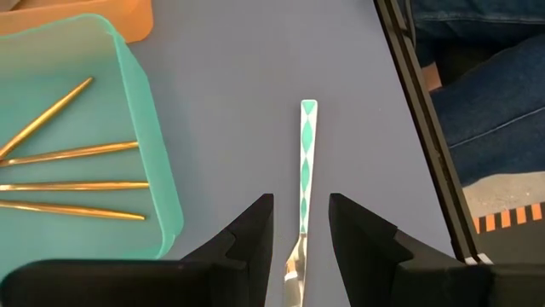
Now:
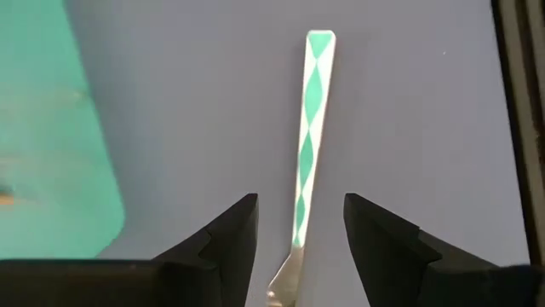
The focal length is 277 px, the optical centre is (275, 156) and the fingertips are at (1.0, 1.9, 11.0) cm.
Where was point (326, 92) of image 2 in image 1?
[314, 134]
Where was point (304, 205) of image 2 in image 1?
[306, 204]
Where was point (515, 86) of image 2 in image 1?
[422, 128]
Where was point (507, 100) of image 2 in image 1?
[419, 136]
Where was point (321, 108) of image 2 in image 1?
[312, 143]
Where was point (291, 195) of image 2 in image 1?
[297, 197]
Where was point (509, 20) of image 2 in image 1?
[413, 96]
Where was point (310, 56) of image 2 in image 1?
[304, 113]
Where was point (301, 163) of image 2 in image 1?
[302, 178]
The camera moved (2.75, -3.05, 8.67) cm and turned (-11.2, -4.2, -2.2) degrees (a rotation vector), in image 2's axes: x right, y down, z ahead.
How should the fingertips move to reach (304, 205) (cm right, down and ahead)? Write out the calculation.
Same point in image 1: (306, 204)
Lens distortion: small
Corrected for the turn = (306, 204) rotated by (11.2, 4.2, 2.2) degrees = (325, 151)
Disparity in y = 151 - 205 = -54 px
Pixels from centre = 151 - 156 = -5 px
Depth = (focal length · move down - pixels from centre · move ahead) / disparity = (277 · (-3.05) - (-5) · 8.67) / (-54) = (-844.85 - (-43.35)) / (-54) = -801.5 / (-54) = 14.8 cm
Right of the camera = (x - centre x) · depth / focal length = (304 - 275) · 14.8 / 277 = 1.5 cm
Down from the camera = (y - centre y) · depth / focal length = (205 - 156) · 14.8 / 277 = 2.6 cm
From the fingertips = (right, down, depth) - fingertips = (1.5, 2.6, 14.8) - (1.0, 1.9, 11.0) = (0.5, 0.7, 3.8) cm
Between the fingers? no
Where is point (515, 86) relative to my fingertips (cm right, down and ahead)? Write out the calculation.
Same point in image 1: (422, 128)
Lens distortion: small
Corrected for the turn = (422, 128) rotated by (11.2, 4.2, 2.2) degrees = (458, 76)
Disparity in x = 458 - 515 = -57 px
Pixels from centre = 458 - 275 = 183 px
Depth = (focal length · move right - pixels from centre · move ahead) / disparity = (277 · 2.75 - 183 · 8.67) / (-57) = (761.75 - 1586.61) / (-57) = -824.86 / (-57) = 14.5 cm
Right of the camera ≈ 12.8 cm
Down from the camera ≈ -3.7 cm
From the fingertips = (right, down, depth) - fingertips = (12.8, -3.7, 14.5) - (1.0, 1.9, 11.0) = (11.8, -5.6, 3.5) cm
Between the fingers? no
